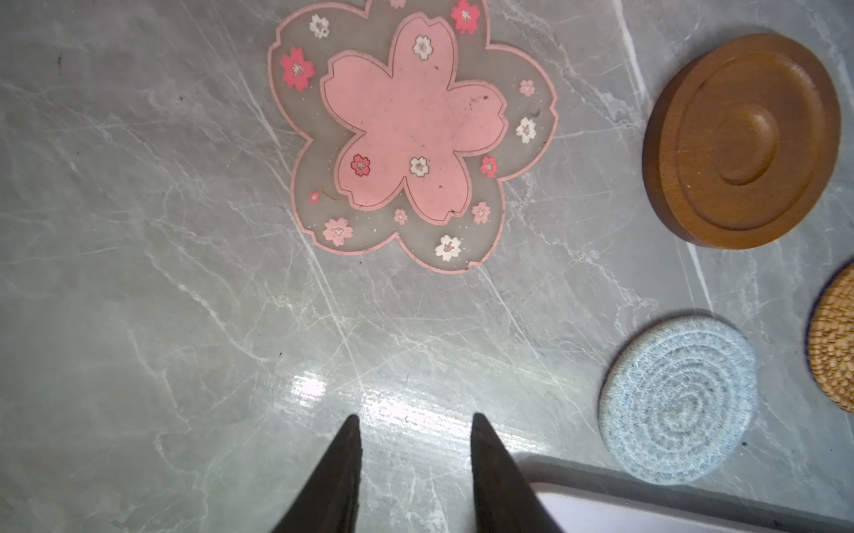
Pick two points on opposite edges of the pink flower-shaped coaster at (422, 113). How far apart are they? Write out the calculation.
True size ≈ 13.7 cm
Edges: (303, 136), (551, 136)
Size in pixels = 551 - 303 = 248 px
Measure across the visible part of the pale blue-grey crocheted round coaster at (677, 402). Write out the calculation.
True size ≈ 10.9 cm
Edges: (639, 478), (718, 320)
Size in pixels = √((718 - 639)² + (478 - 320)²) = 177 px
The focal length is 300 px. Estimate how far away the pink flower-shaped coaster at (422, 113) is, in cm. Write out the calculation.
Distance from the camera = focal length · true size / size in pixels = 300 · 13.7 / 248 = 16.6 cm
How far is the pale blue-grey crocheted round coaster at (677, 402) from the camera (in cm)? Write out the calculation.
Distance from the camera = focal length · true size / size in pixels = 300 · 10.9 / 177 = 18.5 cm
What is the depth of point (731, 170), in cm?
17.6
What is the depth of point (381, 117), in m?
0.161
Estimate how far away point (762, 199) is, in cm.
17.5
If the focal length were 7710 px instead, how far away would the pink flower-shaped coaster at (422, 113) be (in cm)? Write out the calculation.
Distance from the camera = focal length · true size / size in pixels = 7710 · 13.7 / 248 = 425.9 cm
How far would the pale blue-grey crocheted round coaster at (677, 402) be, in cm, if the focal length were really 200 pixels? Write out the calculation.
Distance from the camera = focal length · true size / size in pixels = 200 · 10.9 / 177 = 12.3 cm
